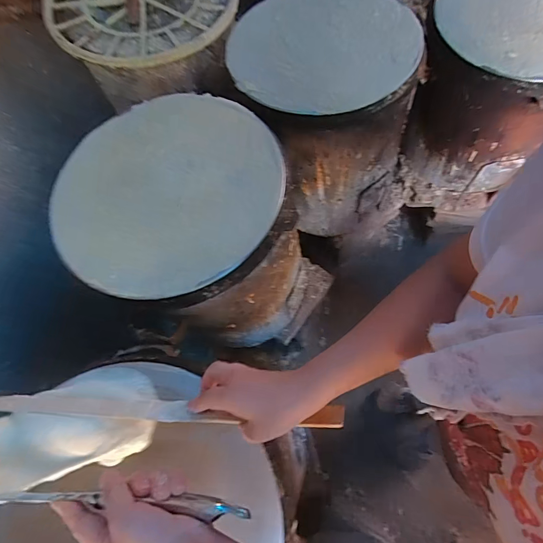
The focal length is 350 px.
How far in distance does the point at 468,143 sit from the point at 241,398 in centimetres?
80.6

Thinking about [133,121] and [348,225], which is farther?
[348,225]

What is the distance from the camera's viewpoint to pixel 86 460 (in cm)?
42.9

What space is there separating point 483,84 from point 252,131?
48.1 centimetres

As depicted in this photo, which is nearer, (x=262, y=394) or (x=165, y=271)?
(x=262, y=394)

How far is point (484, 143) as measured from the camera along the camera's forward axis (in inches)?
31.15

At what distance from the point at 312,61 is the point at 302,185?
0.26 m

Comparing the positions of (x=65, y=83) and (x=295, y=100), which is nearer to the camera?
(x=295, y=100)

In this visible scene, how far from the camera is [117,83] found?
2.690 feet

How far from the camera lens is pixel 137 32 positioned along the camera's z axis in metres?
0.79

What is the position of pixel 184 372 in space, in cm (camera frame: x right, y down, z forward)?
(-10.6, 12.8, 46.3)

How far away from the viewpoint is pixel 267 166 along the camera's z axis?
562 millimetres

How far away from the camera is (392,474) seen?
1.10 metres

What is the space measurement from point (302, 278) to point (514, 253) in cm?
58.9

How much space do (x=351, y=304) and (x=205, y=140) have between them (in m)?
0.87

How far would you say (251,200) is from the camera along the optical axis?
21.48 inches

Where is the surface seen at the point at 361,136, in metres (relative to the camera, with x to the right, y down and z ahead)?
(0.180, -0.266, 0.671)

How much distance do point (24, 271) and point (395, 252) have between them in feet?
3.94

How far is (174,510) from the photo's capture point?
0.32m

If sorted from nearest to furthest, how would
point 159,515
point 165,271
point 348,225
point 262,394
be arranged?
point 159,515
point 262,394
point 165,271
point 348,225

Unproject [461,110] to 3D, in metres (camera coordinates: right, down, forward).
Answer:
(0.426, -0.359, 0.739)

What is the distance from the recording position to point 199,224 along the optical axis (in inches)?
21.33

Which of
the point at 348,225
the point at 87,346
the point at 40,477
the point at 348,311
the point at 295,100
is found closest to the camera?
the point at 40,477
